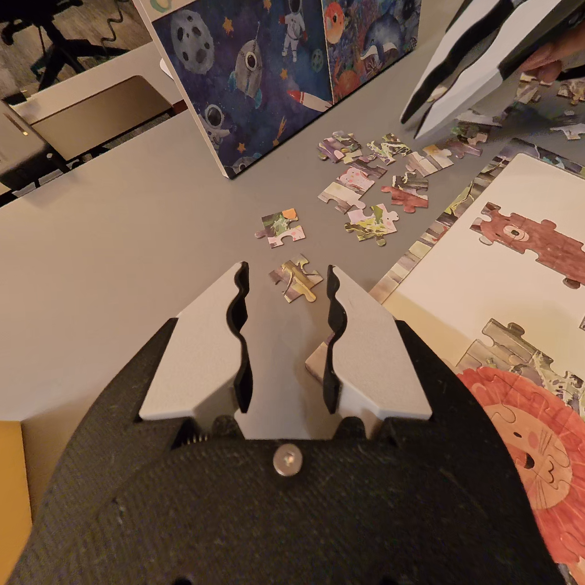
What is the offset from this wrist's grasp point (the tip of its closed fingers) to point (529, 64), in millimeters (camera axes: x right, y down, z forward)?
(183, -162, 36)

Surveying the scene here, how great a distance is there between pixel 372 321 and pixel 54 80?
2.482 m

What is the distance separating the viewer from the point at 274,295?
196 millimetres

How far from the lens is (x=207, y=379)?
0.232ft

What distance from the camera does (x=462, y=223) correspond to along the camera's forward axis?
0.209 m

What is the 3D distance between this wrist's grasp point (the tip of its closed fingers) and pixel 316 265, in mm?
55

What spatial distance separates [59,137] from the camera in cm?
28.7

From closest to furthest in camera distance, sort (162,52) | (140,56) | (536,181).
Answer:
(162,52) < (536,181) < (140,56)

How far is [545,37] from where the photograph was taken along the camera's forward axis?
157 mm

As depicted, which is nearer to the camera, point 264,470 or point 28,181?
point 264,470

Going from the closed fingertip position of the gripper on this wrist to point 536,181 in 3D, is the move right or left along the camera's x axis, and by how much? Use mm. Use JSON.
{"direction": "right", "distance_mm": 219}

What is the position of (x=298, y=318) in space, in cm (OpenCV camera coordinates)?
(0.5, 2.0, 18.7)

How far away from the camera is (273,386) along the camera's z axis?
16.9 cm

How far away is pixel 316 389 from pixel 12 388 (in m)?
0.221

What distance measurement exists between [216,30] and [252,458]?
26.2cm

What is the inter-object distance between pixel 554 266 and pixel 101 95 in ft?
1.697

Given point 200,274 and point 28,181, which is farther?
point 28,181

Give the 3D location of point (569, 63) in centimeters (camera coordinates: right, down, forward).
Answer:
(23.5, -19.5, 20.8)

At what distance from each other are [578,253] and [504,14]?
0.191 metres

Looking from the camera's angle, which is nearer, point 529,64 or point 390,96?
point 529,64

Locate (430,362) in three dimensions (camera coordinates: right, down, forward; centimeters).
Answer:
(4.3, 2.2, 7.7)

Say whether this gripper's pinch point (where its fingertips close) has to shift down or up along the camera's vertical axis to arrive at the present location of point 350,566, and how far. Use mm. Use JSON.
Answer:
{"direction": "down", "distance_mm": 57}

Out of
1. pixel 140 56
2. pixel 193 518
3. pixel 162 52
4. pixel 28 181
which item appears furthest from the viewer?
pixel 140 56

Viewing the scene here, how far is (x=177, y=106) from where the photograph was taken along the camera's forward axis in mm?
303

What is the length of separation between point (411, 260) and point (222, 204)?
17.7 centimetres

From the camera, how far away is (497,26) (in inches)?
7.57

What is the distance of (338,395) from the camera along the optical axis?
0.073 metres
